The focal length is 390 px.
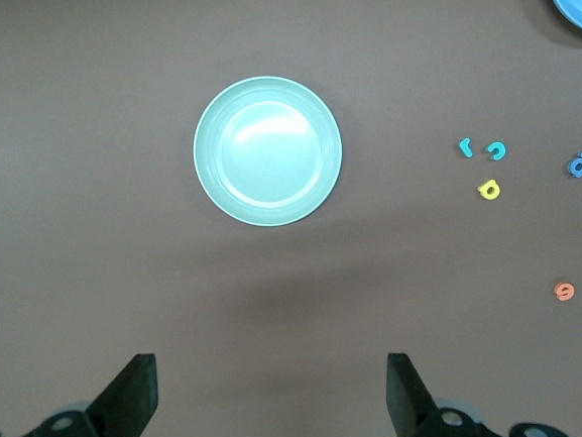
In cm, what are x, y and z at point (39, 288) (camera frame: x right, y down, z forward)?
(-37.1, 10.3, 58.0)

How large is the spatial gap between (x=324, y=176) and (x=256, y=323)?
0.24 m

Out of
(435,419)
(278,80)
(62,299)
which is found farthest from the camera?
(62,299)

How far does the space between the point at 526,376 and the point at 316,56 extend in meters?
0.57

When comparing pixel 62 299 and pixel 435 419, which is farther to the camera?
pixel 62 299

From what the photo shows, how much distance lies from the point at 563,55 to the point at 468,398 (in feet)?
1.70

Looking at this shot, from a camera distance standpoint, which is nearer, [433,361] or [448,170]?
[448,170]

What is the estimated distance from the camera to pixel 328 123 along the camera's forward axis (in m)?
0.52

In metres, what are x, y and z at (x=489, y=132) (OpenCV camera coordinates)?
(0.277, -0.120, 0.537)

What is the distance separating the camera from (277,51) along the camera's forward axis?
52.3cm

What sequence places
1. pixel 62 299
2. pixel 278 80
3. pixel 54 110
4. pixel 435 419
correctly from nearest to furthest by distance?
pixel 435 419 → pixel 278 80 → pixel 54 110 → pixel 62 299

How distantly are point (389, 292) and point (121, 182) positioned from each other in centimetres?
41.7

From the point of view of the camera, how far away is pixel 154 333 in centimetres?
58.9

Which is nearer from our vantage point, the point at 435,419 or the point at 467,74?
the point at 435,419

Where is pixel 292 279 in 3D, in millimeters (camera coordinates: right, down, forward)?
(1, 88, 574)

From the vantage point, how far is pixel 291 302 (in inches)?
22.79

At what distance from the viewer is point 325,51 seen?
20.55 inches

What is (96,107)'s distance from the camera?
537mm

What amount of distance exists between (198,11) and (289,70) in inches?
5.64

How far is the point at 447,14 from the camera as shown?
0.51 meters

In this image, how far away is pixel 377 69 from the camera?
525 millimetres

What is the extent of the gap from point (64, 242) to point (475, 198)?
596 millimetres

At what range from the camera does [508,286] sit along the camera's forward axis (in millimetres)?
572
